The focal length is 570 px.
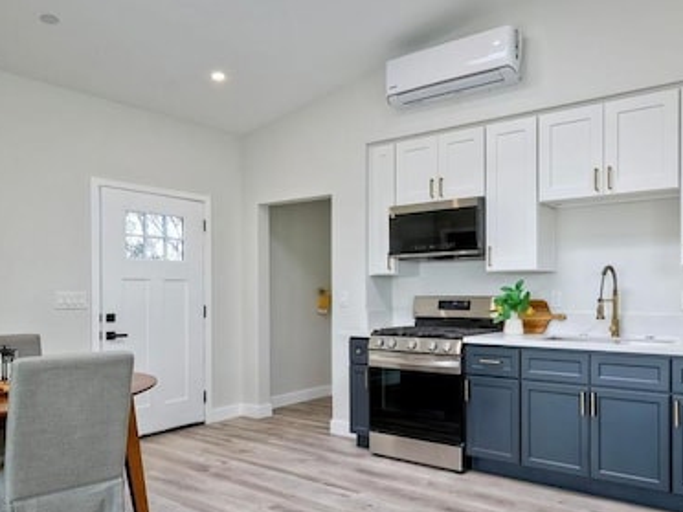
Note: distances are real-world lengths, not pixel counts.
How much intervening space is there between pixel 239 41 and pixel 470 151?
5.80ft

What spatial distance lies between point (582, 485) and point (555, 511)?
0.34 metres

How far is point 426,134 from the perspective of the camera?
4.32 meters

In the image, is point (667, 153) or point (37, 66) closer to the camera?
point (667, 153)

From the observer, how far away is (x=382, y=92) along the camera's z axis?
4.58m

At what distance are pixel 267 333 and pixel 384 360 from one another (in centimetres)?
180

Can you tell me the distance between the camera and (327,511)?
3.02 meters

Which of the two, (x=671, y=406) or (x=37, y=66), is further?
(x=37, y=66)

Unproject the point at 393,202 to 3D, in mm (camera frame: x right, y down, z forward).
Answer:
(424, -407, 4476)

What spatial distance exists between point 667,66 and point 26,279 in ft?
14.3

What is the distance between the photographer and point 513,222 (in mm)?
3792

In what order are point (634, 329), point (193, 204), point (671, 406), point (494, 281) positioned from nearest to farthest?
point (671, 406) → point (634, 329) → point (494, 281) → point (193, 204)

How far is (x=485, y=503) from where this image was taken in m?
3.03

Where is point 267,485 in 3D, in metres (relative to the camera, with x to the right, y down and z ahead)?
(-0.45, 1.42, 3.47)

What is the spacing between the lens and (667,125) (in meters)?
3.19

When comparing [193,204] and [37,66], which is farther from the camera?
[193,204]

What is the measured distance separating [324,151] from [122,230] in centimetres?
173

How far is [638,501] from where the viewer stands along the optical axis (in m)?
2.91

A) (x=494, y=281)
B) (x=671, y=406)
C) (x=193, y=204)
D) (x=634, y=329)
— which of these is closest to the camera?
(x=671, y=406)

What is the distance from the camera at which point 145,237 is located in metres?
4.86

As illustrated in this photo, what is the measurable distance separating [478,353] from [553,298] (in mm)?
749

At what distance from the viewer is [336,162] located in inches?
192

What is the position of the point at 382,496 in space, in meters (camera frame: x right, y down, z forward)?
(0.25, 1.40, 3.21)
